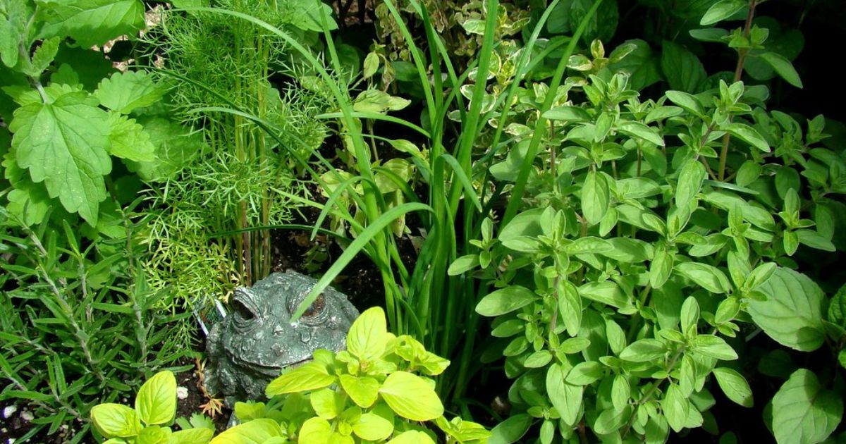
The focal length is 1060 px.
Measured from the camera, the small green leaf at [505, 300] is 620 mm away.
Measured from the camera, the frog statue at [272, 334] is 670 mm away.
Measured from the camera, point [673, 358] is 593 mm away.
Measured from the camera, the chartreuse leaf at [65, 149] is 680 mm away.
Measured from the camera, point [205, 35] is 707 mm away.
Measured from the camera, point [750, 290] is 590 mm away.
